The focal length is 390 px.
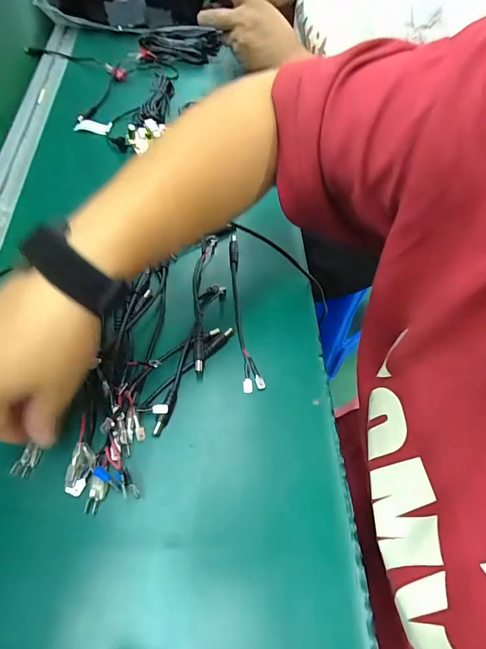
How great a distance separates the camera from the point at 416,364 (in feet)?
0.750

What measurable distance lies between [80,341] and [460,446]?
0.211m

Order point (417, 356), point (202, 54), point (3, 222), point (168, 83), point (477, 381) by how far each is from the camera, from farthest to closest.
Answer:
point (202, 54)
point (168, 83)
point (3, 222)
point (417, 356)
point (477, 381)

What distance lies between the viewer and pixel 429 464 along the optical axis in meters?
0.219

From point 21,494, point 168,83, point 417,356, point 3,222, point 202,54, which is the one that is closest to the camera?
point 417,356

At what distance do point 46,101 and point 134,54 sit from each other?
0.477 feet

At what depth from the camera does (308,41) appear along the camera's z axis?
500mm

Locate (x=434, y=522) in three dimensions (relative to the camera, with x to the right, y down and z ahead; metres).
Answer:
(0.102, 0.106, 0.207)

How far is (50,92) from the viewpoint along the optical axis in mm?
525

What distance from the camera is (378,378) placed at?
0.832ft

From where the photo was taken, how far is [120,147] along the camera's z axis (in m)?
0.460

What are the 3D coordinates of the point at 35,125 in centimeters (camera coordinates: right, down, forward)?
(-26.2, -25.1, 49.0)

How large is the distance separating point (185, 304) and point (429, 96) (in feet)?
0.810

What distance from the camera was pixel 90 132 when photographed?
47.5 centimetres

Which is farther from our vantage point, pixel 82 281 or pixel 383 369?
pixel 383 369

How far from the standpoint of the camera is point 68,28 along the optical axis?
616 mm

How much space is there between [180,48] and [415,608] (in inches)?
26.92

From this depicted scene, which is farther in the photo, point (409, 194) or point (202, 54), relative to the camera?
point (202, 54)

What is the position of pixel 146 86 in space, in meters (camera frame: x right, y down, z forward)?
(-0.134, -0.328, 0.536)

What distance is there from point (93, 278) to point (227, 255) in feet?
0.621

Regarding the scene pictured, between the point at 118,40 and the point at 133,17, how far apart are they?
0.230 feet

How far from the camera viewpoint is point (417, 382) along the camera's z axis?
0.749 feet

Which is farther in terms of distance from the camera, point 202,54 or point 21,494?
point 202,54
